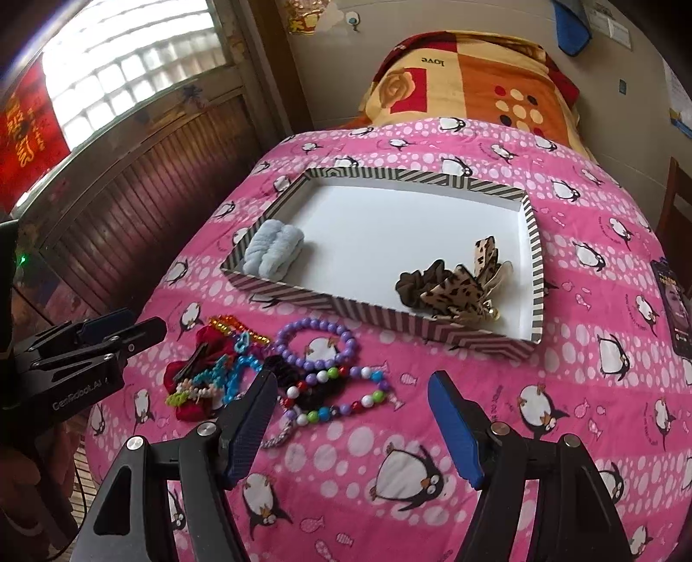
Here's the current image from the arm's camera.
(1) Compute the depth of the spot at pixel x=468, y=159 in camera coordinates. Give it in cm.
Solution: 36.0 cm
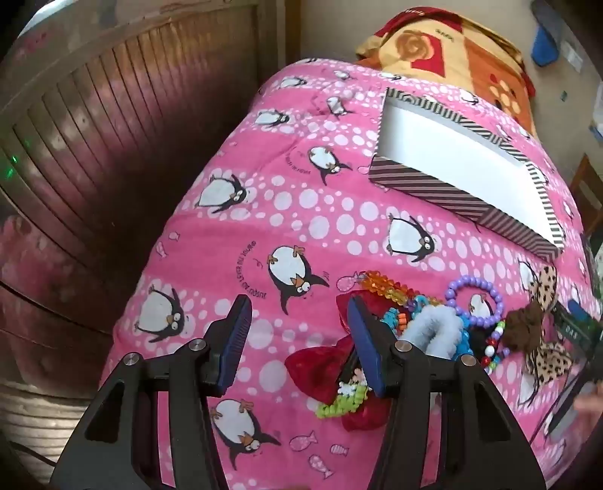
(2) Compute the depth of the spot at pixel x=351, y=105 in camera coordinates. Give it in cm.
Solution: 32.7 cm
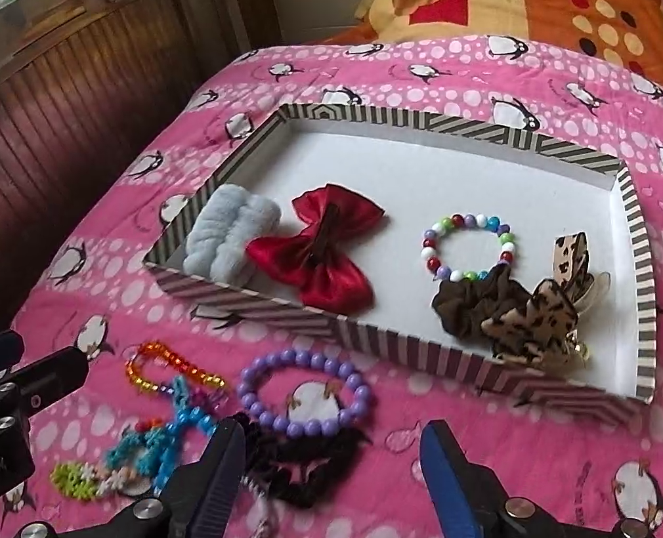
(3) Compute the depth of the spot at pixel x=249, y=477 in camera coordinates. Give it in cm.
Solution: 18.9 cm
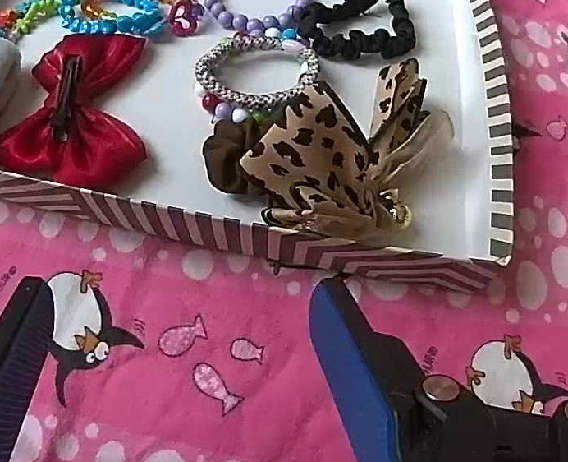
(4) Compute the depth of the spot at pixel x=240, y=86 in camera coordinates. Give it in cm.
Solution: 26.1 cm
